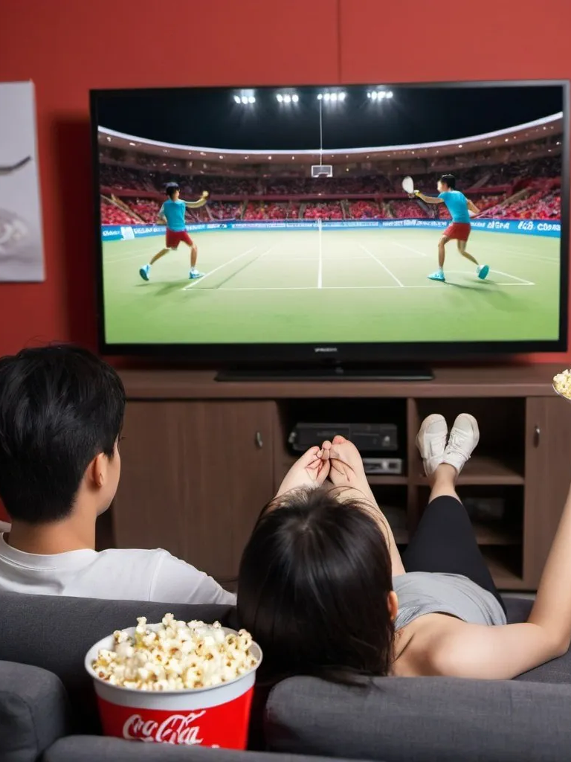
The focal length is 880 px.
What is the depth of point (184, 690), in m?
0.898
